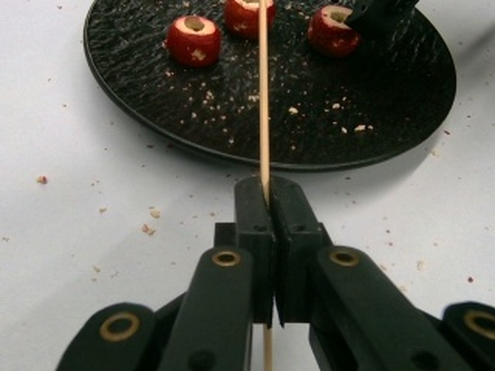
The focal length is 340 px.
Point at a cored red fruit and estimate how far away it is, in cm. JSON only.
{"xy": [194, 34], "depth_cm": 17.4}
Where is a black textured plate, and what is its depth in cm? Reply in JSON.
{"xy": [359, 105], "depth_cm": 17.8}
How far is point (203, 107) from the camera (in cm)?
16.4
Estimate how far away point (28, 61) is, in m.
0.193
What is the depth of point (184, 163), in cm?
16.2
